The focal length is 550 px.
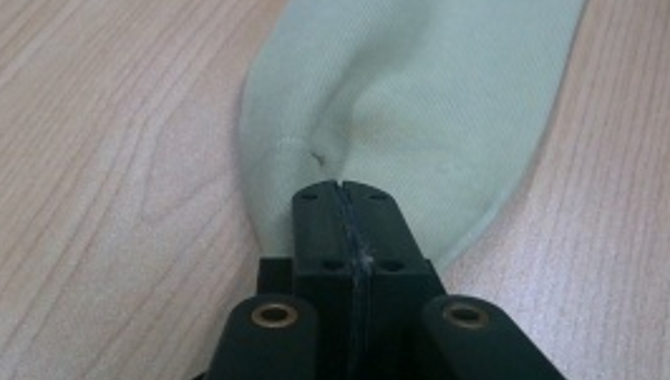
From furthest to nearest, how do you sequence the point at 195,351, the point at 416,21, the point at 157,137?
the point at 416,21 > the point at 157,137 > the point at 195,351

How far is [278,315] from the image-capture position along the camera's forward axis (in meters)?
0.072

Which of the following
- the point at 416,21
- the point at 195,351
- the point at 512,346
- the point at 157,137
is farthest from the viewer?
the point at 416,21

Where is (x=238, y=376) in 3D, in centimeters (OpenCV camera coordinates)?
(-1.1, 2.1, 5.9)

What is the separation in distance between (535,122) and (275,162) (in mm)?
68

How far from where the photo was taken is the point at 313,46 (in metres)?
0.123

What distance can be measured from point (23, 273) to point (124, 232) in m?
0.022

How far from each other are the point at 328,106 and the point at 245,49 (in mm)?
41

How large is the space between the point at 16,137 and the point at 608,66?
0.149 meters

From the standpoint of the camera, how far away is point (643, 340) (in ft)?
0.370

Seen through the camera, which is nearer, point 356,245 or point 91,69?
point 356,245

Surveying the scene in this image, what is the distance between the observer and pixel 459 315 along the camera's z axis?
73 mm

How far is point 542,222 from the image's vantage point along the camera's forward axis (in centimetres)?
12.4

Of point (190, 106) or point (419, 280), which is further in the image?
point (190, 106)

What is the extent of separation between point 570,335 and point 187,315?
3.00 inches

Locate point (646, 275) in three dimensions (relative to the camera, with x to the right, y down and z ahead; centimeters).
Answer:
(6.5, 1.8, 12.0)

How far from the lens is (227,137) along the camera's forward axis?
5.00 inches

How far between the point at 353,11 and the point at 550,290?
8.0 cm

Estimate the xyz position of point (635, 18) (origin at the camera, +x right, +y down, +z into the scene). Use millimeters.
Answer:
(82, -47, 159)

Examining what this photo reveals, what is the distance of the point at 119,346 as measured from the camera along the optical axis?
0.101m

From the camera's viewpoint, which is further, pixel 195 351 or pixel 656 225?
pixel 656 225

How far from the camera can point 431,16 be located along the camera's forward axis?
14.9 centimetres

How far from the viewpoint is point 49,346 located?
9.9cm
